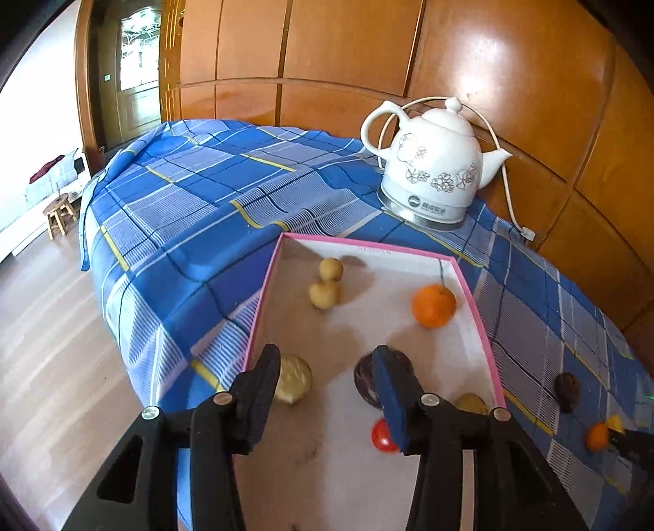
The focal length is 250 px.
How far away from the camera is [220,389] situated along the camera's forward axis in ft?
0.514

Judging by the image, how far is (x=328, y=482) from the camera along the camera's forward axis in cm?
12.5

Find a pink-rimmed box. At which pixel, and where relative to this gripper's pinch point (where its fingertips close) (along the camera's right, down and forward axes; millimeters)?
(381, 300), offset (54, -20, 104)

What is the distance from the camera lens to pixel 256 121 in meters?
0.685

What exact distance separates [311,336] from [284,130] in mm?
615

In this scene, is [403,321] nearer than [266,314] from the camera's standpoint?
No

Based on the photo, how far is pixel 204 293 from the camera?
190 mm

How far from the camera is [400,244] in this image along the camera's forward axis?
30.1cm

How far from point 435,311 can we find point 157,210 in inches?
15.06

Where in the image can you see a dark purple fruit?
[368, 378]

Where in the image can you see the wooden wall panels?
[531,82]

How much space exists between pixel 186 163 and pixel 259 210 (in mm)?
292

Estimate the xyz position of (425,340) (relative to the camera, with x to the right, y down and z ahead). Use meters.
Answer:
(0.090, 0.049, 0.209)

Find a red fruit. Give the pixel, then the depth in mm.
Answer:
[381, 436], 132 mm

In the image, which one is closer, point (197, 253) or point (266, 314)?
point (266, 314)

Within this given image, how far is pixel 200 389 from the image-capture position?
0.160 meters

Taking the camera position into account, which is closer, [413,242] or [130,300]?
[130,300]

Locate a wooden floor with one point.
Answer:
(48, 327)

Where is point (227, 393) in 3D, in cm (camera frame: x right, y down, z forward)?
(-3.4, 3.8, 7.6)

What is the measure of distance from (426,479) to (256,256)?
220 mm

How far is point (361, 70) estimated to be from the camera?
0.413 m

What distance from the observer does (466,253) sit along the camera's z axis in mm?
307

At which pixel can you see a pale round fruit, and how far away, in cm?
[292, 378], 15.0 cm
